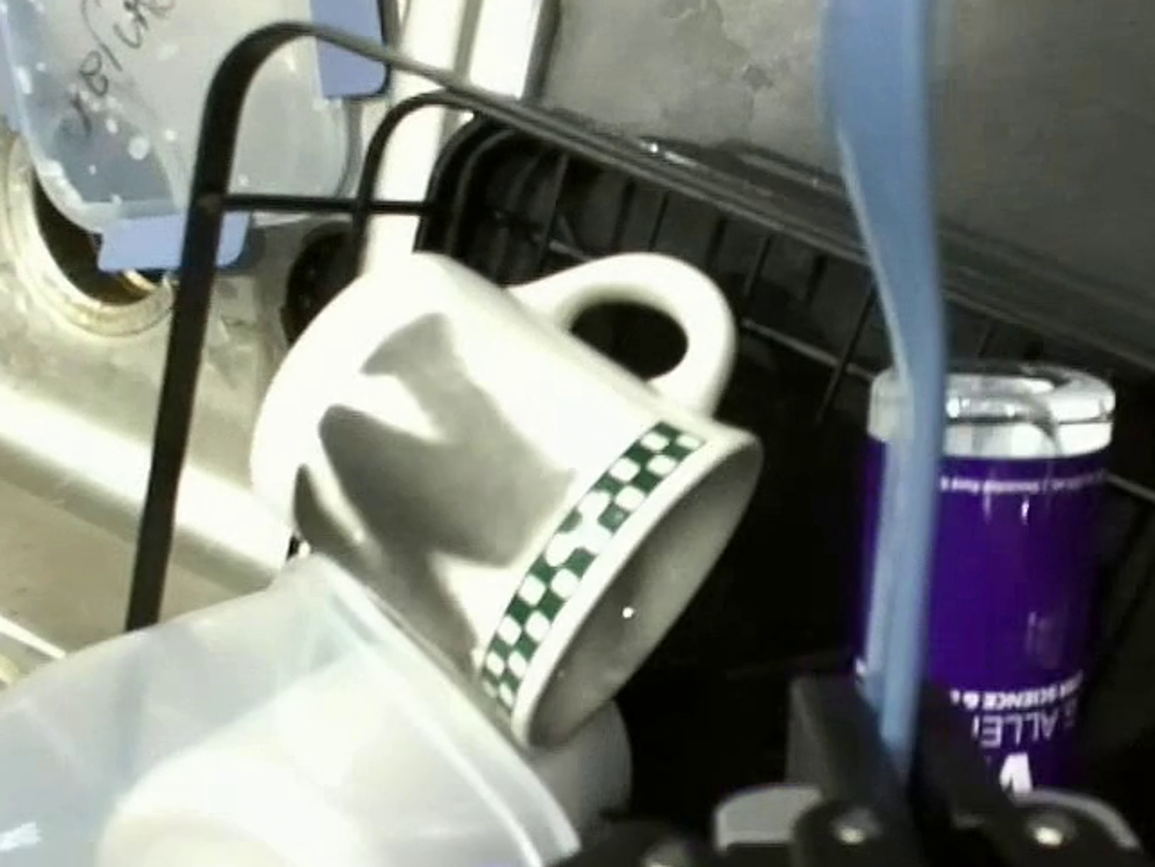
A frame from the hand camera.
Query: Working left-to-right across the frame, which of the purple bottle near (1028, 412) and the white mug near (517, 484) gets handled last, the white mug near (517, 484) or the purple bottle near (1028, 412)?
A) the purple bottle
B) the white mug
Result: A
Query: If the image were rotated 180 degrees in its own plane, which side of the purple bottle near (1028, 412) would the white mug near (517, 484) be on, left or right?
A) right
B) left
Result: A
